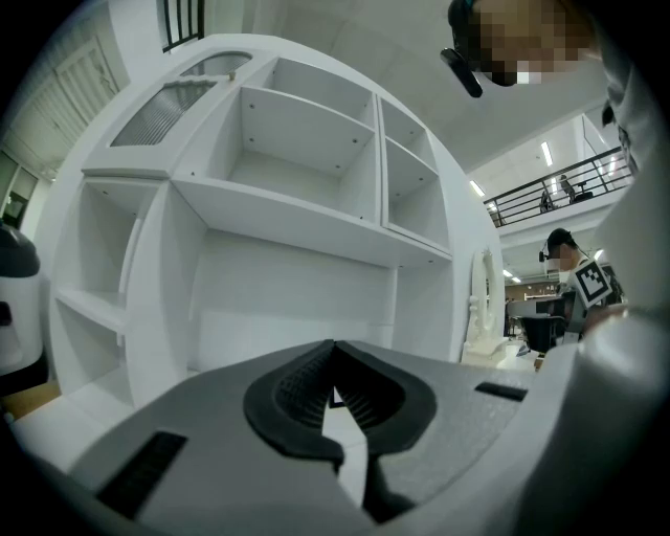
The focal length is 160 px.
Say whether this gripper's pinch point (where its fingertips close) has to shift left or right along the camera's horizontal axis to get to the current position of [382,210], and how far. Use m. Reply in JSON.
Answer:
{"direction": "right", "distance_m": 0.096}

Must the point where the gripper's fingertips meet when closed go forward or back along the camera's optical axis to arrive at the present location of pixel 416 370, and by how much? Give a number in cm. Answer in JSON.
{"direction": "back", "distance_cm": 4.6}

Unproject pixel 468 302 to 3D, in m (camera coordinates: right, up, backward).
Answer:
(0.904, -0.239, -0.862)

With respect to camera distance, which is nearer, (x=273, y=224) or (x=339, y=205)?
(x=273, y=224)

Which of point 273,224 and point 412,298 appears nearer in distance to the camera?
point 273,224

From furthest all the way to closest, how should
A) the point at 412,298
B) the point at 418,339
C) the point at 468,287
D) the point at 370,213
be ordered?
1. the point at 468,287
2. the point at 412,298
3. the point at 418,339
4. the point at 370,213

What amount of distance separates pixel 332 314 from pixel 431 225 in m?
0.457

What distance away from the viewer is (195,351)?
0.337 metres

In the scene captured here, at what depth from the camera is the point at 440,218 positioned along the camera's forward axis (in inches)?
17.92

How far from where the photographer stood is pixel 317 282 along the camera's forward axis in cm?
51.0

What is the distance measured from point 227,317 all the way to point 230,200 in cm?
33.1

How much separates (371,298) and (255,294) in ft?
1.309

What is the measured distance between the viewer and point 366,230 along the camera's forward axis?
31.3cm

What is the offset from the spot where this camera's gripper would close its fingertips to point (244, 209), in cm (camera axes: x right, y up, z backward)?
(-18.0, 16.3, -16.2)

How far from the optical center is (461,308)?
31.91 inches

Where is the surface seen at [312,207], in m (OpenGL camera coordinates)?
(-0.036, 0.100, -0.258)

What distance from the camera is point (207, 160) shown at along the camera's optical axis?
25.8 centimetres

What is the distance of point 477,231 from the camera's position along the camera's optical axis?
109.0cm

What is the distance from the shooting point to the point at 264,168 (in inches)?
18.27

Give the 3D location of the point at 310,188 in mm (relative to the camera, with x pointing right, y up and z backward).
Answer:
(-83, 274, -520)

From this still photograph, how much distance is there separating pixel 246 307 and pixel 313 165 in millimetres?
531

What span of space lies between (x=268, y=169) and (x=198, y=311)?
503 mm

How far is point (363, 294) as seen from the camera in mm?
571

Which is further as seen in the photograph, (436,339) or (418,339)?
(418,339)

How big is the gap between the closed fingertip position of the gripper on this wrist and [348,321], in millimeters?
449

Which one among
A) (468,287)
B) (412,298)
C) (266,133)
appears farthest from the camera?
(468,287)

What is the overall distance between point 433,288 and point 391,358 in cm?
47.6
